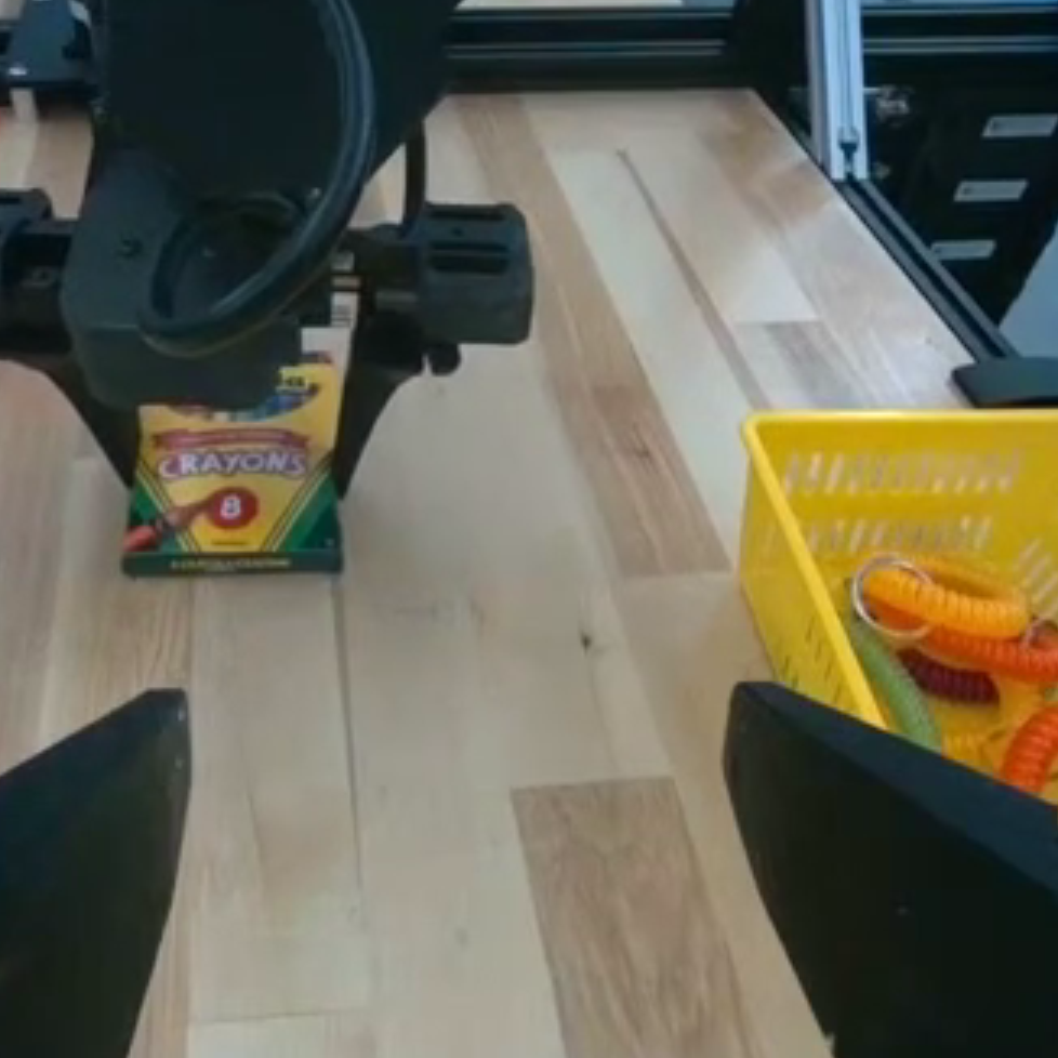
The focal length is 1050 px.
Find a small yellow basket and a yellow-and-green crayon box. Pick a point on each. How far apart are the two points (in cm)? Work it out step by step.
Small yellow basket: at (1014, 491), depth ≈ 32.8 cm
Yellow-and-green crayon box: at (235, 504), depth ≈ 35.0 cm
Offset across the image ≈ 24.8 cm
Depth offset = 35.0 − 32.8 = 2.2 cm
Distance = √(offset across the image² + depth offset²) = √(24.8² + 2.2²) = 24.9 cm
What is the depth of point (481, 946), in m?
0.26
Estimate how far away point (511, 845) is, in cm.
27.8
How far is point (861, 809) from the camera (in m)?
0.08
